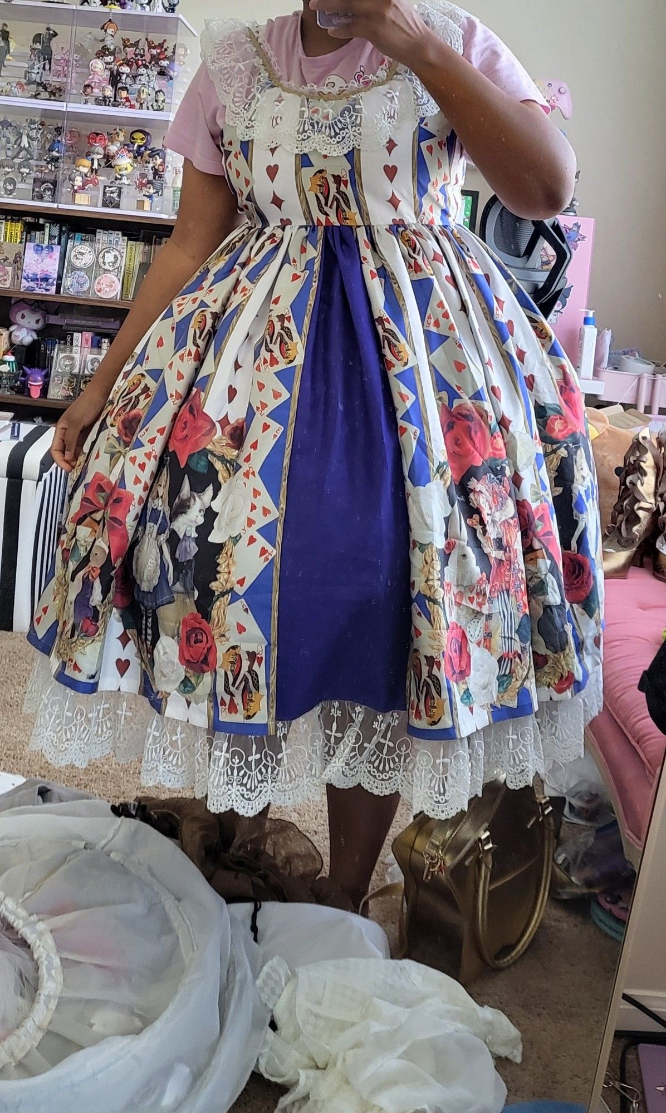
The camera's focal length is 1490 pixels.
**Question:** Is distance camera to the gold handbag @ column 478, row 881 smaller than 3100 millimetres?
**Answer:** yes

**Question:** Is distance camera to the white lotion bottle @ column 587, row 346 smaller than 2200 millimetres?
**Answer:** no

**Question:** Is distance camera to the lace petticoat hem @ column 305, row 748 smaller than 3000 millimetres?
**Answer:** yes

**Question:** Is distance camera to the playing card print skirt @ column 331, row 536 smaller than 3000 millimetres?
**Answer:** yes

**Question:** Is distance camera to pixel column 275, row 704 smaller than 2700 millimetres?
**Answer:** yes

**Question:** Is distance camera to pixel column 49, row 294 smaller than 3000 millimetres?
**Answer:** no

